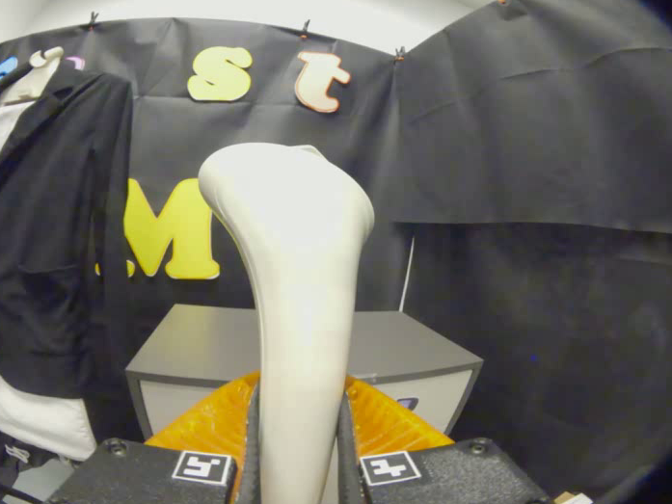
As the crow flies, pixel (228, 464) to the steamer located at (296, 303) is 7.8 cm.
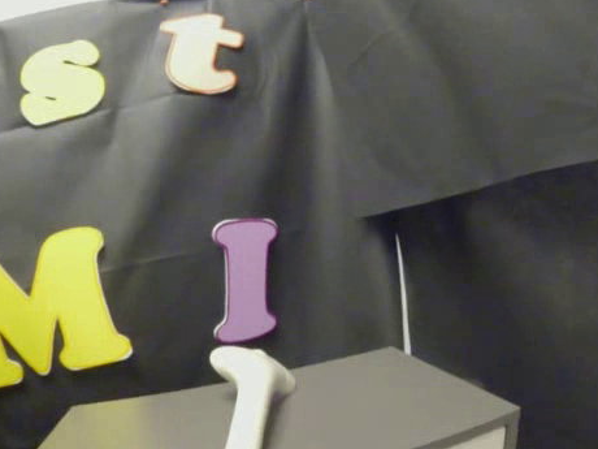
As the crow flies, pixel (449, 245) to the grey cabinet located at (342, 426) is 47.7 cm.
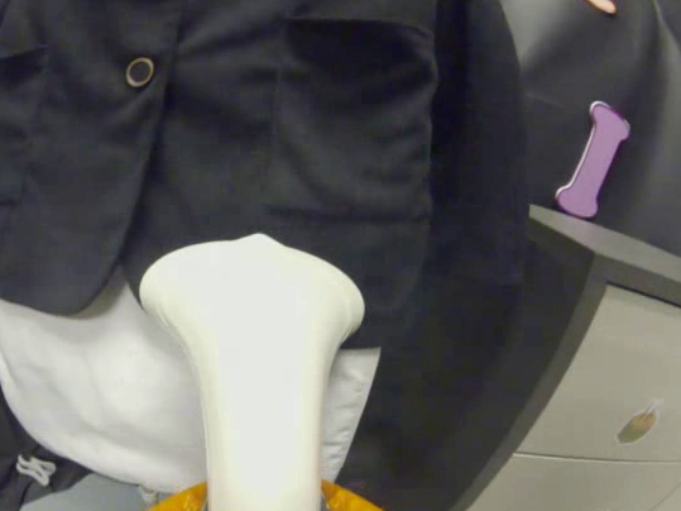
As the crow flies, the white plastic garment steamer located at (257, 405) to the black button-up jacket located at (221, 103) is 20.2 cm.
